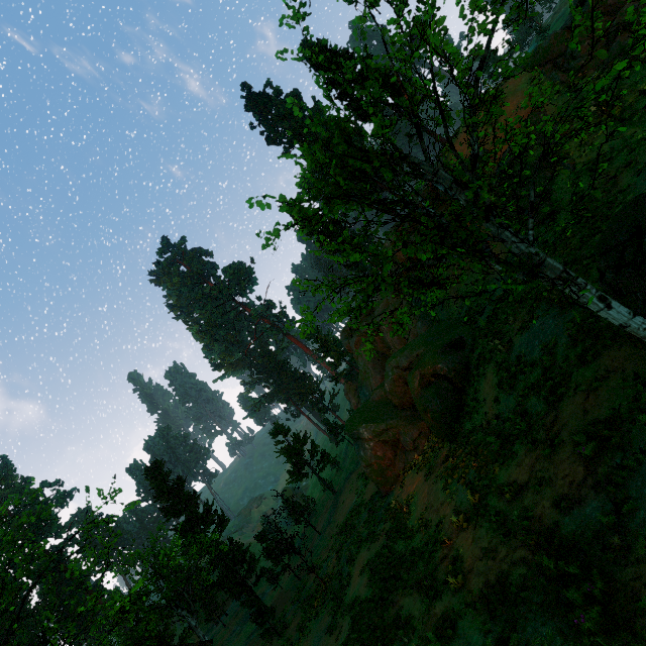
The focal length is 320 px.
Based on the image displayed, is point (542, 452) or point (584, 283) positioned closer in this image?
point (584, 283)

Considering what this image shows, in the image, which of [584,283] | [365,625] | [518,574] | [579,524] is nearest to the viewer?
[584,283]

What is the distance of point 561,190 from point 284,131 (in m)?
50.6

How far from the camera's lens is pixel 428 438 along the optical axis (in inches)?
813

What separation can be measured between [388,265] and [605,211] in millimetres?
13415

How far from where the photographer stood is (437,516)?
1406cm

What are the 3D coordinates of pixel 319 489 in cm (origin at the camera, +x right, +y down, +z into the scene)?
(-66, 3120, 6069)

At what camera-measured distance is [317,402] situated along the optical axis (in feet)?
208

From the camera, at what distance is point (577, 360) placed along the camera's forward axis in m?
9.70

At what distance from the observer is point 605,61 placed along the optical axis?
15.2 m

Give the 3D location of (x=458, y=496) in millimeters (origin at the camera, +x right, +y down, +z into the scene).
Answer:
(5612, 7156, 13352)

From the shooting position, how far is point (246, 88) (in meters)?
55.7

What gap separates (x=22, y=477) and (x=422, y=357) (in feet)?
282

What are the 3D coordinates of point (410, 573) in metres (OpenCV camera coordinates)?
(3.47, 9.96, 12.82)

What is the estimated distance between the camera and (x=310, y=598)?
24.4 m

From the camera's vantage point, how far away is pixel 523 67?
19688mm

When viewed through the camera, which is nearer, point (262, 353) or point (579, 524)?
point (579, 524)

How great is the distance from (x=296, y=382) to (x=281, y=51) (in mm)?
62438

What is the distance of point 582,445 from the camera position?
8.03 metres

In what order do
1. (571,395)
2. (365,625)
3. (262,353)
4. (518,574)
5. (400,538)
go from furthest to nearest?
(262,353), (400,538), (365,625), (571,395), (518,574)

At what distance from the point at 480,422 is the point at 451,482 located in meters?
3.04

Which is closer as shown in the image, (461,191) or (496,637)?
(461,191)

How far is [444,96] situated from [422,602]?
14676 mm
